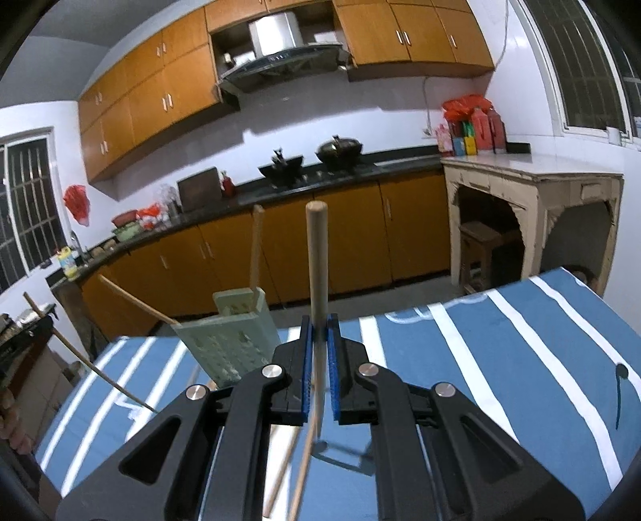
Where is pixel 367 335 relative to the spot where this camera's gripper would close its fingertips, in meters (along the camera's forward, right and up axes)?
(0.276, 0.080, -0.092)

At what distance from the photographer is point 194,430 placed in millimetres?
46

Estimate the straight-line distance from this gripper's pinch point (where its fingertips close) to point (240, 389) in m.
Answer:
0.070

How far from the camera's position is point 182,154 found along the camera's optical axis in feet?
5.913

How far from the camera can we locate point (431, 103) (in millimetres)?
1567

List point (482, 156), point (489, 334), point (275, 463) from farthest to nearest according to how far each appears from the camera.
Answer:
point (482, 156) > point (489, 334) > point (275, 463)

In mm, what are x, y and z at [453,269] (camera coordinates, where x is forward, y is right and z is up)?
(1427, 857, -57)

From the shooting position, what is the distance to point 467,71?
1259 mm

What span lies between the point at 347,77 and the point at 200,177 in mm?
1454

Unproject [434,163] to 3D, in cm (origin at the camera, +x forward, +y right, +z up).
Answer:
(127.3, 67.2, 57.2)

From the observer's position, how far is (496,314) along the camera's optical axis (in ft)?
1.161

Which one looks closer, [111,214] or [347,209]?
[347,209]

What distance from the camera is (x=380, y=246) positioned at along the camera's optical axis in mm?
1480

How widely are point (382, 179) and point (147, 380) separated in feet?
4.485

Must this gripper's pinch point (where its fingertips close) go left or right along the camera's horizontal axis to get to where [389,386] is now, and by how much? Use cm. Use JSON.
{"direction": "right", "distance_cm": 2.0}

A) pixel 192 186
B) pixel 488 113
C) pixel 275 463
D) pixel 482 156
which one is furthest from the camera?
pixel 192 186

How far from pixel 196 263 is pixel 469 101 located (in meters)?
2.380

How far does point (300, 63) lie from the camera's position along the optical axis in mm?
1268

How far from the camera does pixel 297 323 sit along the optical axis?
1521 mm

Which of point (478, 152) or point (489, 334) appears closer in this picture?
point (489, 334)

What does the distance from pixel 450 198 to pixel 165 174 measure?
2316 millimetres

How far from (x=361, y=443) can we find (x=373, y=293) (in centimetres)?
142.5

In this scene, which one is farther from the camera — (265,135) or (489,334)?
(265,135)

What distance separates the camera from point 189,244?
150.8 cm

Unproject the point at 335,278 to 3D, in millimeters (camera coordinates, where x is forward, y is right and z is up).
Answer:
(1589, 96, -119)

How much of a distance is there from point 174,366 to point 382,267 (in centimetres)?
134.0

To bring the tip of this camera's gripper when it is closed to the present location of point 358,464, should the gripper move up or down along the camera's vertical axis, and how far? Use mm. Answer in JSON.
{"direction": "down", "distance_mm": 190}
